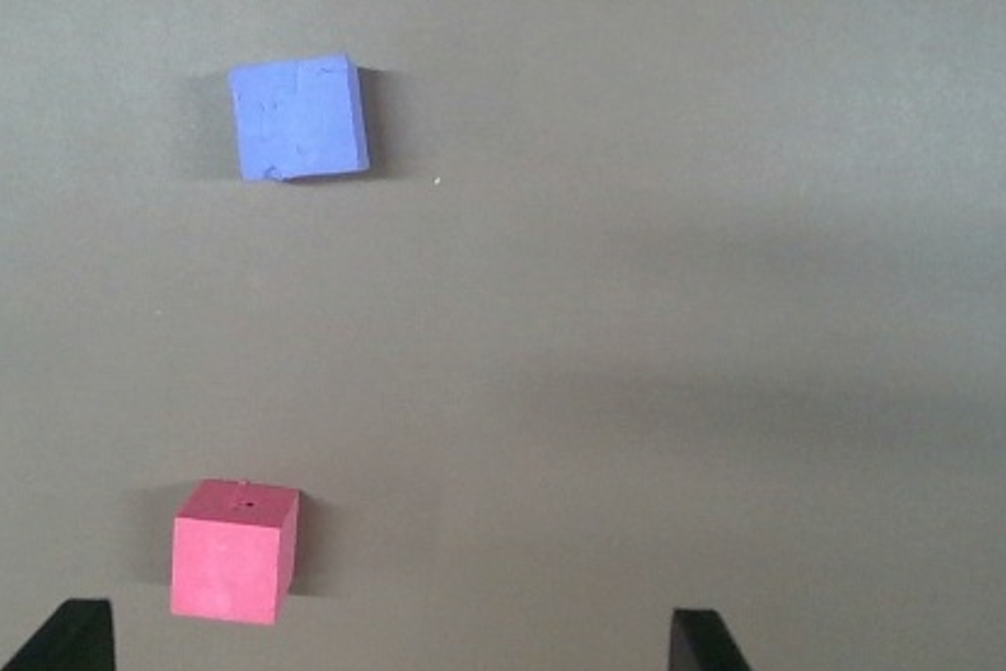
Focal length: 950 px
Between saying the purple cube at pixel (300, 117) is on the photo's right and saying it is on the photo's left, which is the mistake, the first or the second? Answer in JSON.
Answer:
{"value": "the first"}
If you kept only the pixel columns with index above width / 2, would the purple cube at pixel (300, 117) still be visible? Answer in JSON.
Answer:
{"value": "no"}
